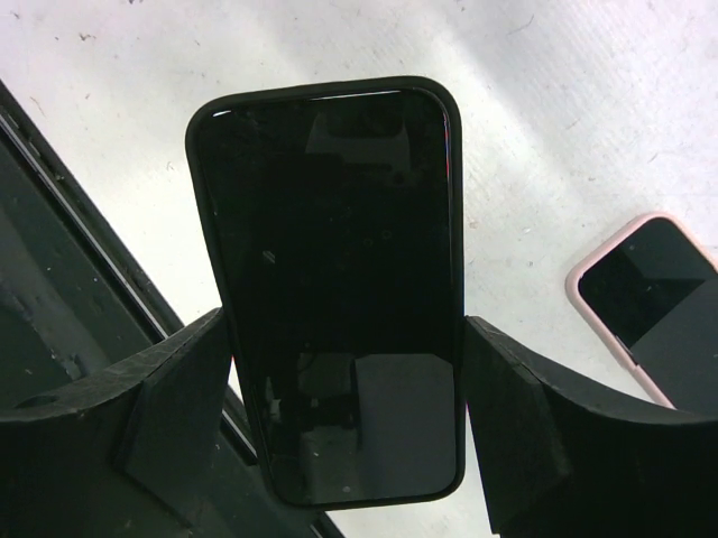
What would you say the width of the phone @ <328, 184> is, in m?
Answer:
Roughly 0.074 m.
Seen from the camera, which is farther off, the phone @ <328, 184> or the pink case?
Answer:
The pink case.
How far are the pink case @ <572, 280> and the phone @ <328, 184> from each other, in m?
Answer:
Roughly 0.201 m.
